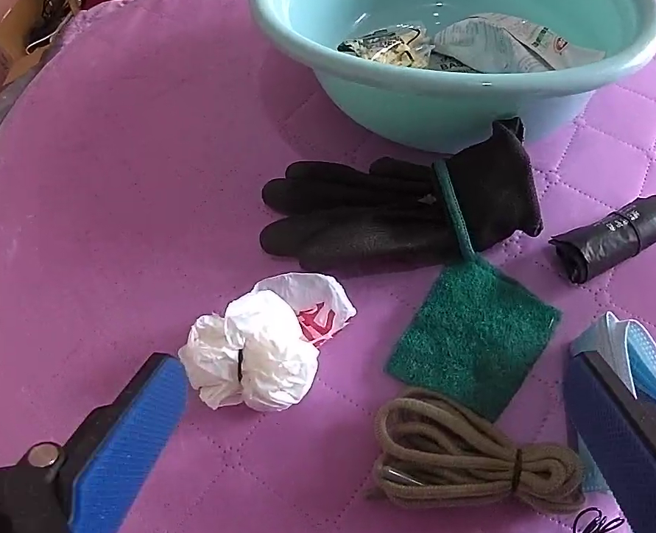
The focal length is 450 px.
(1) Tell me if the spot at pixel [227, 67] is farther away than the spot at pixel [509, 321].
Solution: yes
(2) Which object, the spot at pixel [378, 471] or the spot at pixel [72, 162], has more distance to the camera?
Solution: the spot at pixel [72, 162]
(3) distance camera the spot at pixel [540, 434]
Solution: 19.4 cm
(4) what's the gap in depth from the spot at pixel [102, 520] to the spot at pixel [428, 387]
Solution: 13.3 cm
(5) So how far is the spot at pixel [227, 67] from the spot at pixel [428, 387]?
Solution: 29.8 cm
